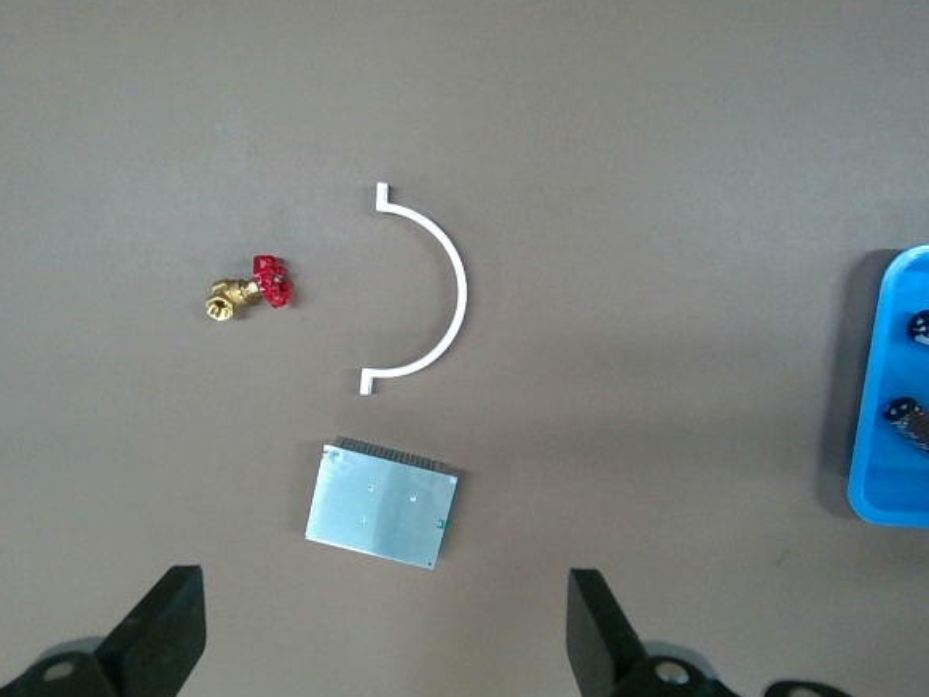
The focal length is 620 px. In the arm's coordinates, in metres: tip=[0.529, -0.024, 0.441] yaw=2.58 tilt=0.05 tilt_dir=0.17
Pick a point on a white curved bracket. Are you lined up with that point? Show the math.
White curved bracket: pixel (462, 291)
Going straight down, the gripper lands at: (430, 377)
Gap right in the image: about 0.031 m
Gap up in the image: about 0.084 m
Image right, in the arm's axes = (cos(yaw), sin(yaw)) = (cos(2.58), sin(2.58)) = (-0.846, 0.533)
Image up, in the arm's axes = (-sin(yaw), cos(yaw)) = (-0.533, -0.846)
Move = gap right * image right + gap up * image up = 0.031 * (-0.846, 0.533) + 0.084 * (-0.533, -0.846) = (-0.071, -0.055) m
Target = tip + move = (0.529, -0.024) + (-0.071, -0.055) = (0.458, -0.079) m
Length of the move = sqrt((-0.071)^2 + (-0.055)^2) = 0.090 m
Lined up (within 0.02 m)? 0.090 >= 0.02, so no
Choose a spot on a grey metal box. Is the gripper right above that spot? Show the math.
Grey metal box: pixel (381, 527)
Going straight down, the gripper lands at: (430, 377)
Gap right in the image: about -0.049 m
Gap up in the image: about -0.140 m
Image right, in the arm's axes = (cos(yaw), sin(yaw)) = (cos(2.58), sin(2.58)) = (-0.846, 0.533)
Image up, in the arm's axes = (-sin(yaw), cos(yaw)) = (-0.533, -0.846)
Move = gap right * image right + gap up * image up = -0.049 * (-0.846, 0.533) + (-0.140) * (-0.533, -0.846) = (0.116, 0.092) m
Target = tip + move = (0.529, -0.024) + (0.116, 0.092) = (0.645, 0.068) m
Length of the move = sqrt(0.116^2 + 0.092^2) = 0.148 m
Lined up (within 0.02 m)? 0.148 >= 0.02, so no
